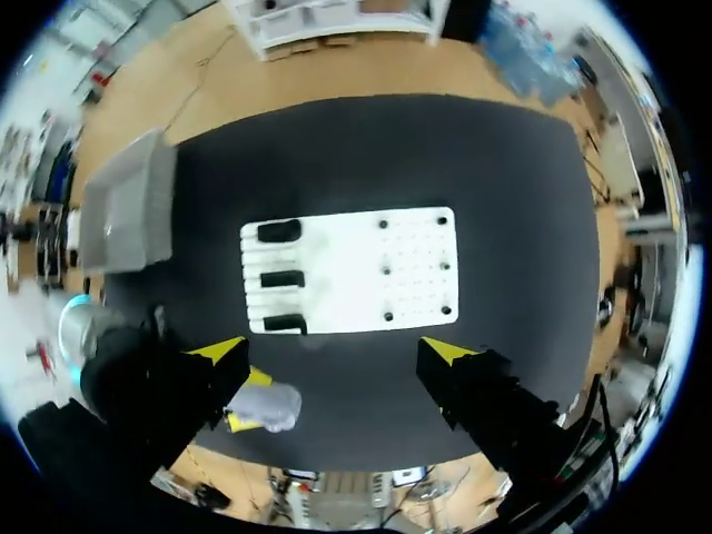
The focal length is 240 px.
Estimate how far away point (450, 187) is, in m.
0.295
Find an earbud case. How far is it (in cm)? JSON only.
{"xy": [269, 408], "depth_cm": 11.9}
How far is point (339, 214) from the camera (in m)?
0.312
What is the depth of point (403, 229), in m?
0.298
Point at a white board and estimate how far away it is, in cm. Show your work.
Pixel: (356, 279)
Edges: (346, 212), (355, 331)
Apparent size = √((355 - 346)² + (331 - 212)²) = 119 px
Actual size ≈ 15.8 cm
Distance from the camera = focal length · actual size / apparent size = 240 · 15.8 / 119 = 31.9 cm
